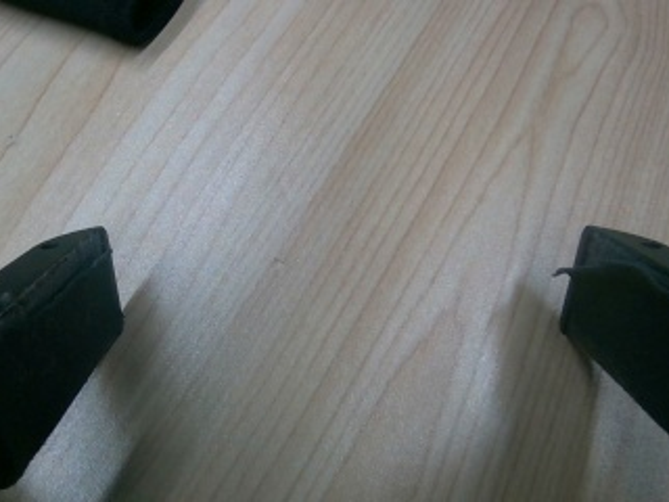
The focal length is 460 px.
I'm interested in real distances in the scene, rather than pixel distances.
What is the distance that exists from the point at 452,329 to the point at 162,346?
0.060 meters

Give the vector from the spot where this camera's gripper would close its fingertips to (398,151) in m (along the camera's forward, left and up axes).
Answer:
(0.001, -0.012, 0.027)

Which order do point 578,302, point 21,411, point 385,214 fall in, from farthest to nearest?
point 385,214 > point 578,302 > point 21,411

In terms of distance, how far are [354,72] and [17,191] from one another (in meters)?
0.090

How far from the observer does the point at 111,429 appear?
0.276 feet

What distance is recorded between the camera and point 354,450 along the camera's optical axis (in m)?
0.086

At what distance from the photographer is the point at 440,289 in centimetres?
10.0

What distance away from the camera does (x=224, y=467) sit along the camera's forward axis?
0.273 ft

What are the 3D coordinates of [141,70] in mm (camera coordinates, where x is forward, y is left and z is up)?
(119, 52, 49)

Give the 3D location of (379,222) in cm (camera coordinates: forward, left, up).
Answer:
(10.5, -1.0, 0.6)

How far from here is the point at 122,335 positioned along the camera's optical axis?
91mm

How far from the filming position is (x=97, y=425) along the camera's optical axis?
84 millimetres

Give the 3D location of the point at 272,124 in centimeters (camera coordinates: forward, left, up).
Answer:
(11.4, 1.6, 3.2)

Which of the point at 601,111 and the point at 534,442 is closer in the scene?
the point at 534,442

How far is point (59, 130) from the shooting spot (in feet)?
0.362

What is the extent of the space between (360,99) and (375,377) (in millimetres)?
71

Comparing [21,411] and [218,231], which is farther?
[218,231]

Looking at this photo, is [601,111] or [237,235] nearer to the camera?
[237,235]

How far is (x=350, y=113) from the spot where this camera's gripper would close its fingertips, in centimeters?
3.8

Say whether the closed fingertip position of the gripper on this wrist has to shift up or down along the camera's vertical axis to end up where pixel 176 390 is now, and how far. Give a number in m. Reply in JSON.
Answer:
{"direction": "down", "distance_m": 0.026}

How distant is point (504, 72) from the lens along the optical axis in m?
0.126

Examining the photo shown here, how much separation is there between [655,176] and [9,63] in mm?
171

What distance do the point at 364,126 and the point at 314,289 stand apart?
4.5 centimetres

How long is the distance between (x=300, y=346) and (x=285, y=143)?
0.165 feet

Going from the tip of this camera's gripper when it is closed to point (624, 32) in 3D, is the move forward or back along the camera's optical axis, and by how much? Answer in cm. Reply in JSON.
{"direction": "forward", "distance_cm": 2.2}

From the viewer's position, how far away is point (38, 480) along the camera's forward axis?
0.262ft

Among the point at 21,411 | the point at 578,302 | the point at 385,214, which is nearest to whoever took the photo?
the point at 21,411
